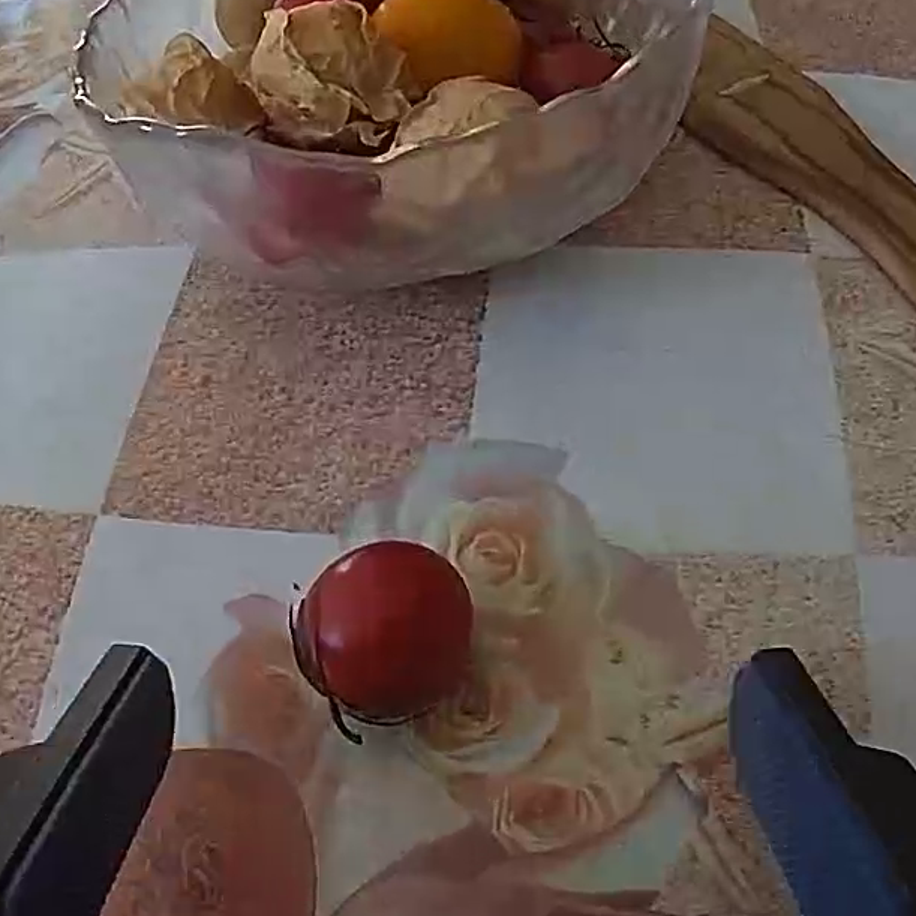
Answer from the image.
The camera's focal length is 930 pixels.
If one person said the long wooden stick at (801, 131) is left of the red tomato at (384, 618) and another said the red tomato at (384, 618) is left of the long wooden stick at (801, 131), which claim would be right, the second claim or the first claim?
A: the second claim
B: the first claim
A
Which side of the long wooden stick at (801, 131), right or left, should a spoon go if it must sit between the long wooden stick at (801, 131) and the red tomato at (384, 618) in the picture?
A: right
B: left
B
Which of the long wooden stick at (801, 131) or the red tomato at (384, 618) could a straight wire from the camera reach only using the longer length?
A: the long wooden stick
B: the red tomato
A
